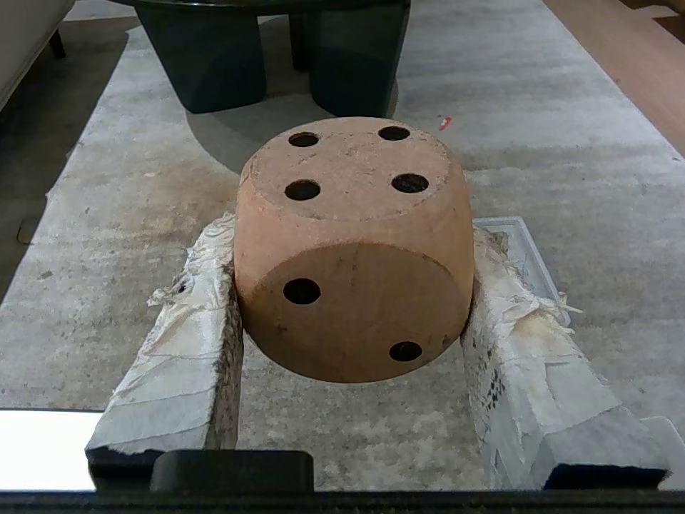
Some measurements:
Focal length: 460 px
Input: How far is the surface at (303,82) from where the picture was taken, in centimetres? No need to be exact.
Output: Approximately 139 centimetres
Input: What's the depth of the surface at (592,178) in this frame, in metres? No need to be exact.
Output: Approximately 1.12 metres
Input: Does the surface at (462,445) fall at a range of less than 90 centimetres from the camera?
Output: Yes
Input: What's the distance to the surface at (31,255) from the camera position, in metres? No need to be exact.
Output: Approximately 0.96 metres
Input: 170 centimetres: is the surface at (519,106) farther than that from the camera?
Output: No
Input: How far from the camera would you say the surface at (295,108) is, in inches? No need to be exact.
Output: Approximately 51 inches
